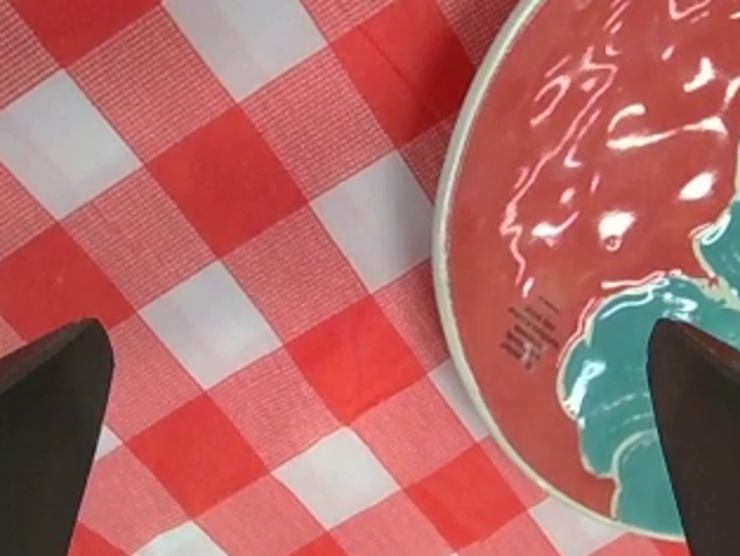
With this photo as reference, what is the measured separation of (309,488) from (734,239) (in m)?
0.147

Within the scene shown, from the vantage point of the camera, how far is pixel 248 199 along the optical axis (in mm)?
247

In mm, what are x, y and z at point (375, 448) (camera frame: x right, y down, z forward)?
(2, 52, 285)

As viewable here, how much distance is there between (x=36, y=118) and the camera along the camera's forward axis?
0.229 m

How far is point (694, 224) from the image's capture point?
0.860 feet

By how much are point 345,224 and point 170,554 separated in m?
0.121

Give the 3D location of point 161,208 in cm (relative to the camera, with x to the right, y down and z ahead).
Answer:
(-5.5, -1.9, 24.5)

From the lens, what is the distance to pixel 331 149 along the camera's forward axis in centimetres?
24.4

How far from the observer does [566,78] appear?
231 mm

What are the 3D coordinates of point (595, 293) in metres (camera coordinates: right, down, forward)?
(0.064, 0.004, 0.264)

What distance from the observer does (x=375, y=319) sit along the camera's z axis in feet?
0.871

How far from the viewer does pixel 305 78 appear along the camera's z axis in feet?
0.771

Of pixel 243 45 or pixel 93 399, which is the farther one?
pixel 243 45

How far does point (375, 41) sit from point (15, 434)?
0.149m

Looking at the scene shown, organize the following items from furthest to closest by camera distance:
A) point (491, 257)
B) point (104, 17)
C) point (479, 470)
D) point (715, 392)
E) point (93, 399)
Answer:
point (479, 470) > point (491, 257) > point (104, 17) > point (93, 399) > point (715, 392)

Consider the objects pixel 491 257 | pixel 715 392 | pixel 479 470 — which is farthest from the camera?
pixel 479 470

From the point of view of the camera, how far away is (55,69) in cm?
22.4

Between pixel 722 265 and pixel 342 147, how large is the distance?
11.7cm

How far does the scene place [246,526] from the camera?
0.956 feet

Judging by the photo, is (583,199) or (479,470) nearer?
(583,199)

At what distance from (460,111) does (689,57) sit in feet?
0.219

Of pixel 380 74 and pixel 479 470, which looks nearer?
pixel 380 74

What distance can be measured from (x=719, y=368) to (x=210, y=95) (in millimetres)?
155
